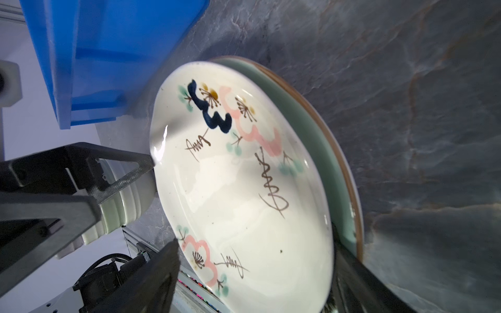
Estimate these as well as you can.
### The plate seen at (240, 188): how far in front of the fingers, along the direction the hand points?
55 millimeters or so.

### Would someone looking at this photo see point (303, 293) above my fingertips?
No.

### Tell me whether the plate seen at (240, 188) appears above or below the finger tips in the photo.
The plate seen at (240, 188) appears above the finger tips in the photo.

